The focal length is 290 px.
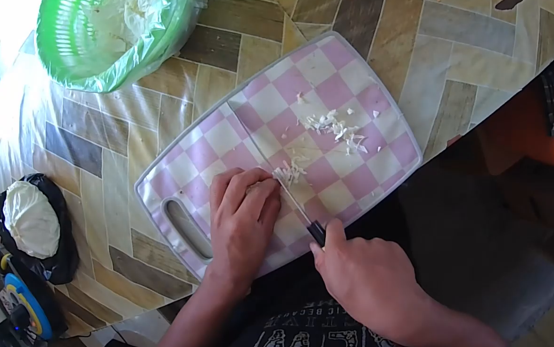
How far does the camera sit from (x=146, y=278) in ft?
1.412

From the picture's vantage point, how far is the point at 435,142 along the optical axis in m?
0.342

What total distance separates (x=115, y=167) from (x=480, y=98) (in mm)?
548

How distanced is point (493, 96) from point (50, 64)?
59.1cm

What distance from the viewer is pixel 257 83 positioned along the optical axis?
1.119 ft

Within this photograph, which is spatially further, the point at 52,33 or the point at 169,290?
the point at 169,290

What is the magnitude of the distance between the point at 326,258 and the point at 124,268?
35.7 centimetres

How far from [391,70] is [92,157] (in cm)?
46.5

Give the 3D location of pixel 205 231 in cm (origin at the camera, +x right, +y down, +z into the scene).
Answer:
(-9.9, 8.1, 38.9)

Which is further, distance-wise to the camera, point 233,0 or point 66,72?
point 233,0

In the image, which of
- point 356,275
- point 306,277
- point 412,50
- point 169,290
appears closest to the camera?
point 356,275

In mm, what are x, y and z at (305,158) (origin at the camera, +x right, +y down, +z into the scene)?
(35, -19, 354)

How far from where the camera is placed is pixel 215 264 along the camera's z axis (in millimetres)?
343

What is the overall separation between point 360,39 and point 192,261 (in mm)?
381

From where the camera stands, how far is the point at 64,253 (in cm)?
42.6

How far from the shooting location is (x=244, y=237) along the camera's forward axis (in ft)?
0.998

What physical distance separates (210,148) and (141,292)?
299mm

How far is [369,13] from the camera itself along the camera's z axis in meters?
0.319

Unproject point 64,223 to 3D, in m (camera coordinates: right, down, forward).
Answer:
(-0.388, 0.101, 0.420)

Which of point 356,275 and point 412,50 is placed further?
point 412,50

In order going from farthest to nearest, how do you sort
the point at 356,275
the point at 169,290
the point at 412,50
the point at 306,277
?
the point at 169,290 > the point at 306,277 > the point at 412,50 > the point at 356,275

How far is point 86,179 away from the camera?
16.27 inches

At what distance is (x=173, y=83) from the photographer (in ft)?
1.195
